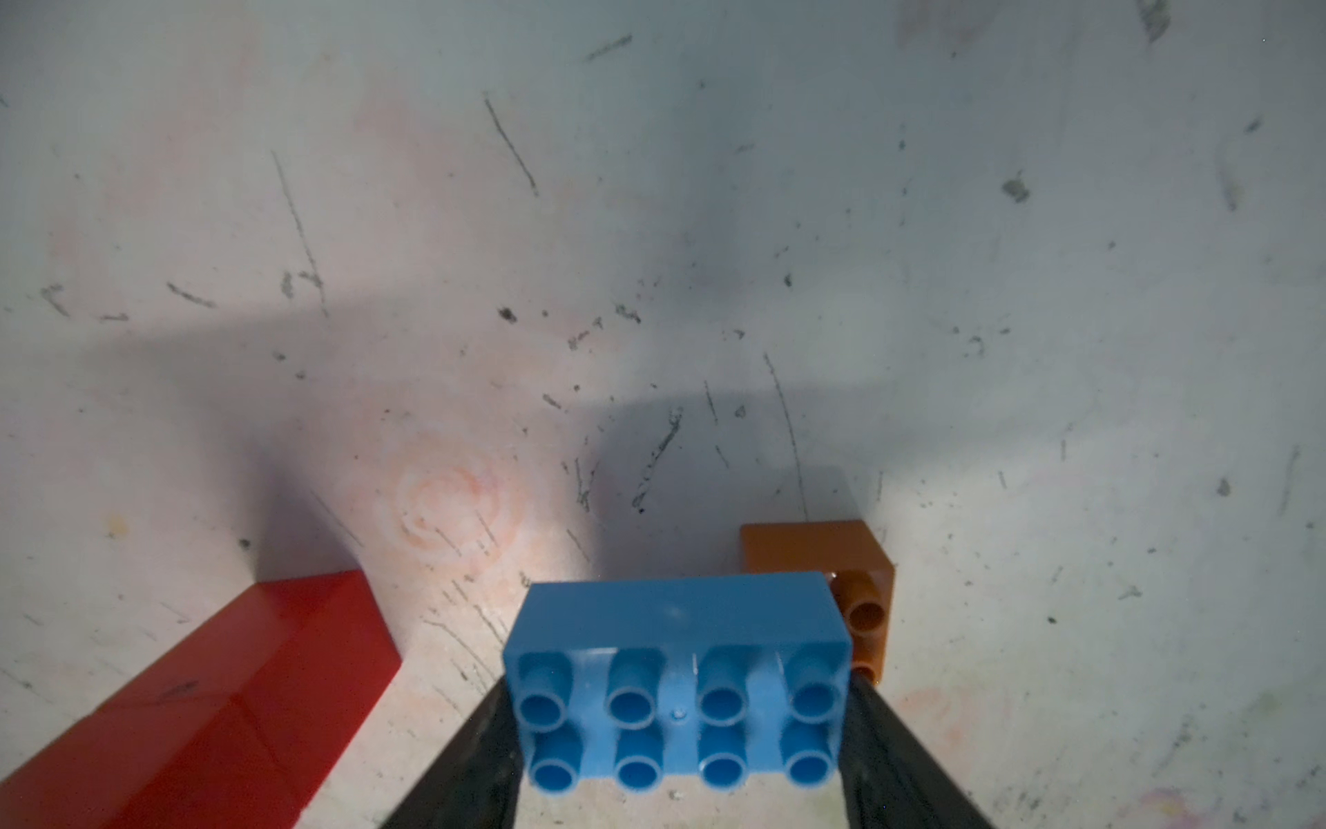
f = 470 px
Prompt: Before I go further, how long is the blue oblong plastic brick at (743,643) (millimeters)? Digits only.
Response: 59

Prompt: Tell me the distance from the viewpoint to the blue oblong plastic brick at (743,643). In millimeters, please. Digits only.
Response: 81

